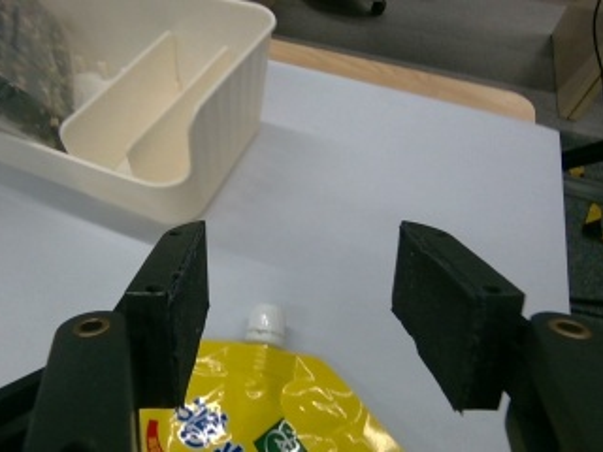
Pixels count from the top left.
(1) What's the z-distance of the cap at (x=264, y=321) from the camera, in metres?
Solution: Somewhere near 0.211m.
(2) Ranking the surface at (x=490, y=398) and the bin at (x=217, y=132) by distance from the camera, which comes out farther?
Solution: That's the bin at (x=217, y=132).
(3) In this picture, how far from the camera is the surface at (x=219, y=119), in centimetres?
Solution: The depth is 23.4cm.
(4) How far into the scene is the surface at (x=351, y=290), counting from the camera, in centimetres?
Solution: I'd estimate 25.1cm.
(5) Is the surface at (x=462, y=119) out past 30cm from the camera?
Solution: yep
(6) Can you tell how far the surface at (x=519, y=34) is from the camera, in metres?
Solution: 1.668m, roughly.
